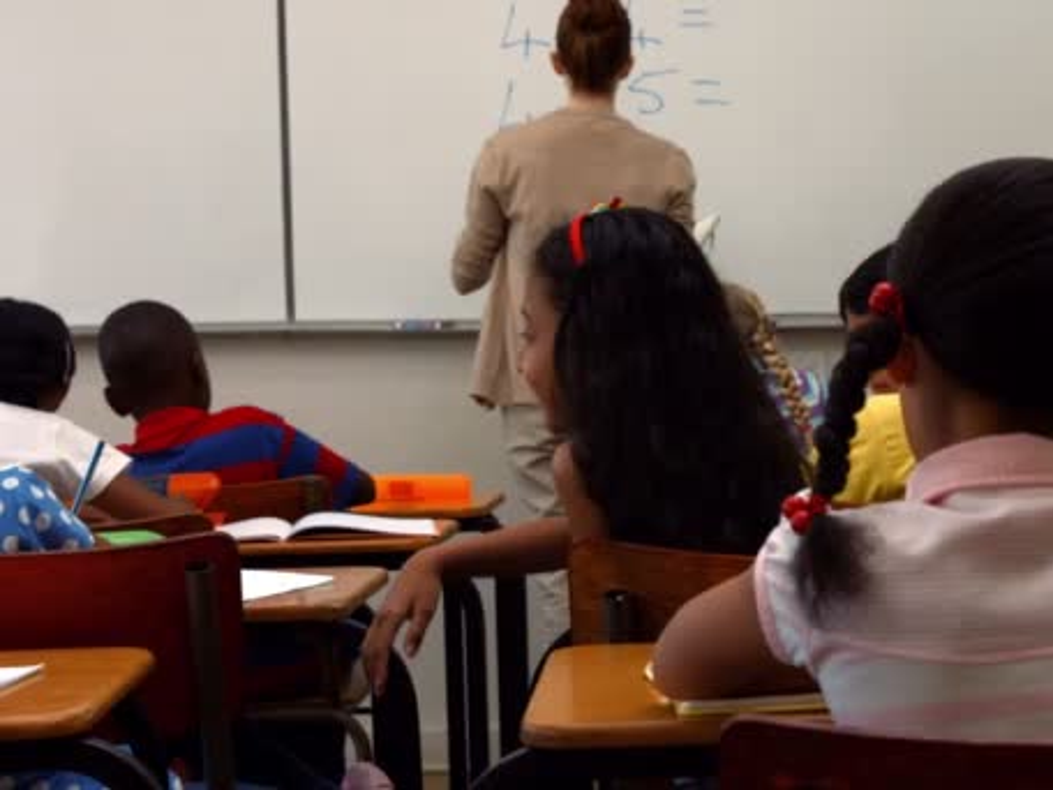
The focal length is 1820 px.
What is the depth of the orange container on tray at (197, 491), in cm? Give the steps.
Edge pixels: (166, 486), (222, 486)
True size across the view ≈ 9.6 cm
Size in pixels = 222 - 166 = 56 px
Distance from the camera = focal length × true size / size in pixels = 1820 × 9.6 / 56 = 312.0 cm
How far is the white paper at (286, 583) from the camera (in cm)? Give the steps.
Edge pixels: (240, 581), (331, 581)
True size across the view ≈ 12.0 cm
Size in pixels = 331 - 240 = 91 px
Distance from the camera = focal length × true size / size in pixels = 1820 × 12.0 / 91 = 240.0 cm
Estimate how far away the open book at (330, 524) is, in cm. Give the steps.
Edge pixels: (219, 528), (437, 522)
True size across the view ≈ 34.5 cm
Size in pixels = √((437 - 219)² + (528 - 522)²) = 218 px
Distance from the camera = focal length × true size / size in pixels = 1820 × 34.5 / 218 = 288.0 cm
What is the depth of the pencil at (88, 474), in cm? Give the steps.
Edge pixels: (101, 440), (74, 515)
True size across the view ≈ 11.8 cm
Size in pixels = √((101 - 74)² + (515 - 440)²) = 80 px
Distance from the camera = focal length × true size / size in pixels = 1820 × 11.8 / 80 = 268.4 cm
